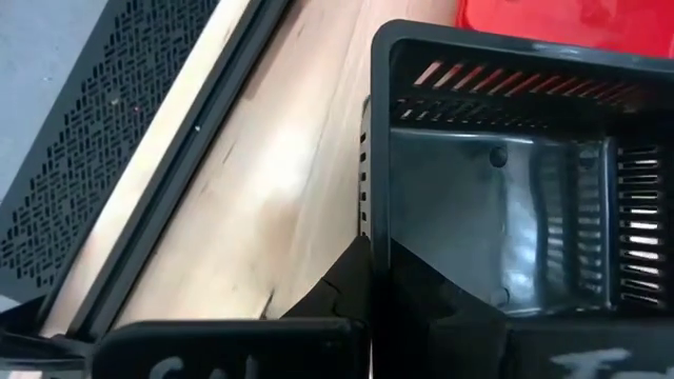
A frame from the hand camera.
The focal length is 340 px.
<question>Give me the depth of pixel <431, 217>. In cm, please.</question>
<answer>It's roughly 16.1 centimetres from the lens.</answer>
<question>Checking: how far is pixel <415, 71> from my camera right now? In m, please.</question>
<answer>Approximately 0.107 metres.</answer>
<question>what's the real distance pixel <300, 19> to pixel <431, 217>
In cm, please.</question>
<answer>Estimated: 16.8 centimetres.</answer>
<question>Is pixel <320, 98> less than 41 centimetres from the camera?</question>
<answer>yes</answer>
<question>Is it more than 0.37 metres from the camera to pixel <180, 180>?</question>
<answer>no</answer>
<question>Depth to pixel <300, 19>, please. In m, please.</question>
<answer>Estimated at 0.236 metres.</answer>
